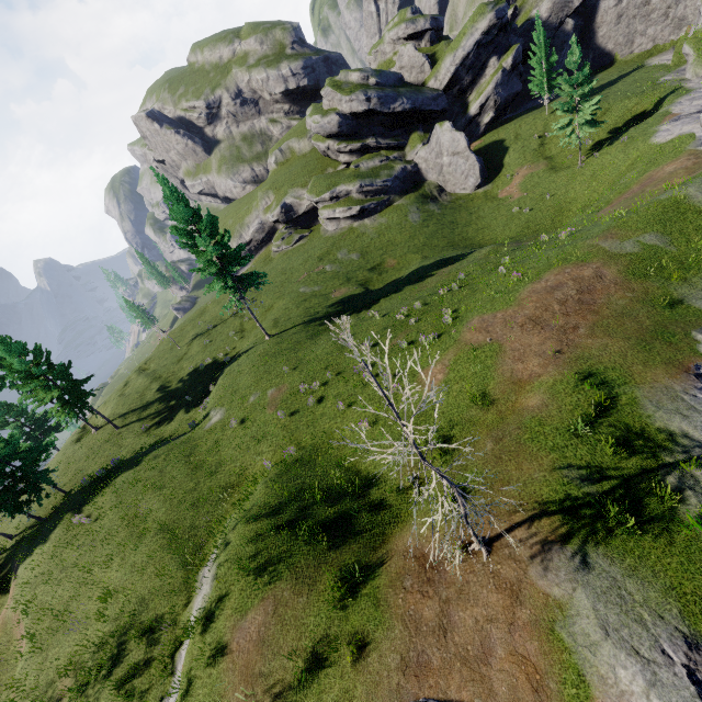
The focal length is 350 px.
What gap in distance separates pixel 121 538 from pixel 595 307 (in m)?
27.3

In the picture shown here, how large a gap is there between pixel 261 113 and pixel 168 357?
51.3m

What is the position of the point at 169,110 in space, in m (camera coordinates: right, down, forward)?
(-35.72, -47.37, 69.06)

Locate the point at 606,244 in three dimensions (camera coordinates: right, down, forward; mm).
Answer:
(13566, -5689, 18672)

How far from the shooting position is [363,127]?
4834cm

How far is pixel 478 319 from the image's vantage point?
19.4m

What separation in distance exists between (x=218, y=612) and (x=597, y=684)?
1100 centimetres

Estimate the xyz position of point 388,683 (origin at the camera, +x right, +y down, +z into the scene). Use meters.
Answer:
(0.97, 8.51, 8.98)

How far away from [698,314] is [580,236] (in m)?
9.66

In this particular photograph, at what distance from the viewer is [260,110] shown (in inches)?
2589

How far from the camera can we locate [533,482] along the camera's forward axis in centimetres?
1116

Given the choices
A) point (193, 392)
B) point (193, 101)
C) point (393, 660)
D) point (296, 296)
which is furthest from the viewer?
point (193, 101)

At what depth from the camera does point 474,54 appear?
4538 cm

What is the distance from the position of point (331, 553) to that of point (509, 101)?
60418 millimetres

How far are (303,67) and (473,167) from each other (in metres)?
38.0

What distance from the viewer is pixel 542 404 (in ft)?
44.2

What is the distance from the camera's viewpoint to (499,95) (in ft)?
154

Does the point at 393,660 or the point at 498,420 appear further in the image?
the point at 498,420

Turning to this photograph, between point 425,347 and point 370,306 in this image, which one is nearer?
point 425,347

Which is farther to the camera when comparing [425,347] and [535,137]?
[535,137]

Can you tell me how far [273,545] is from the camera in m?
13.4

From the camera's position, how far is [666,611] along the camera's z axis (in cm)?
777

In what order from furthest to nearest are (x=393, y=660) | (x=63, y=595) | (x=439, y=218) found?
(x=439, y=218) > (x=63, y=595) > (x=393, y=660)
